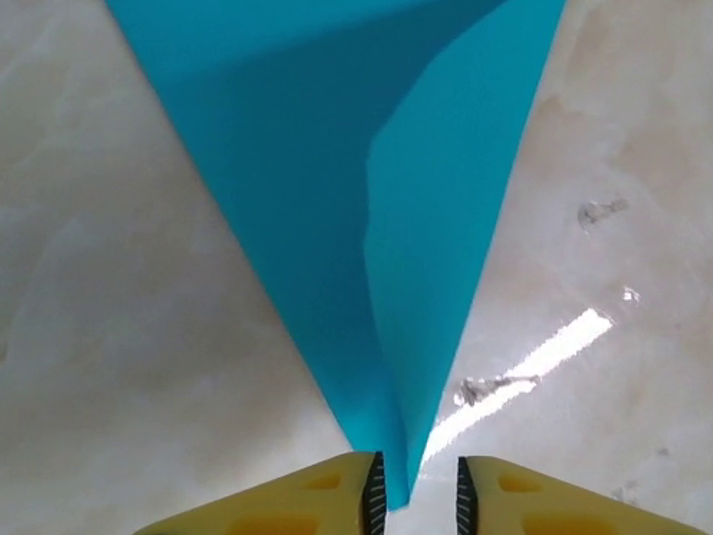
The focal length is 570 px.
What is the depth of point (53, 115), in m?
0.113
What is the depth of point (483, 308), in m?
0.139
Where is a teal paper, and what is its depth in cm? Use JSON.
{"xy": [345, 72], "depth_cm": 12.4}
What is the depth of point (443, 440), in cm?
14.1
